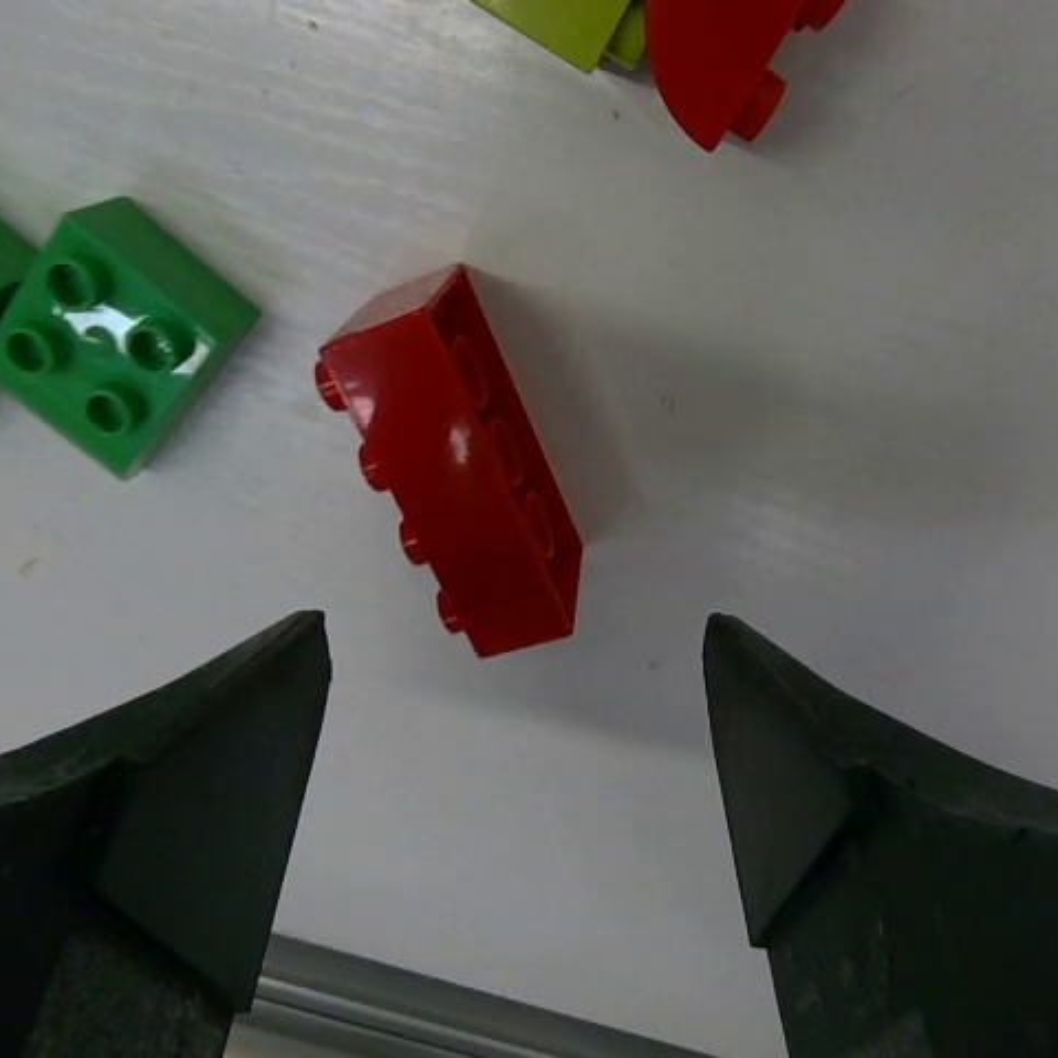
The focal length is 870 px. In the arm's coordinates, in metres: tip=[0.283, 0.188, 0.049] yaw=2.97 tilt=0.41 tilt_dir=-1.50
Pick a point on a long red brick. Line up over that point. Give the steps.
Long red brick: at (455, 490)
Going straight down, the gripper lands at: (517, 614)
Gap right in the picture ≈ -0.010 m
Gap up in the picture ≈ 0.025 m
Picture right, in the arm's axes = (cos(yaw), sin(yaw)) = (cos(2.97), sin(2.97)) = (-0.985, 0.171)
Picture up, in the arm's axes = (-sin(yaw), cos(yaw)) = (-0.171, -0.985)
Move = gap right × picture right + gap up × picture up = -0.010 × (-0.985, 0.171) + 0.025 × (-0.171, -0.985) = (0.006, -0.026) m
Goal = tip + move = (0.283, 0.188) + (0.006, -0.026) = (0.289, 0.162) m
Distance to move = √(0.006² + (-0.026)²) = 0.027 m
Lined up to begin with (within 0.02 m)? 0.027 ≥ 0.02, so no
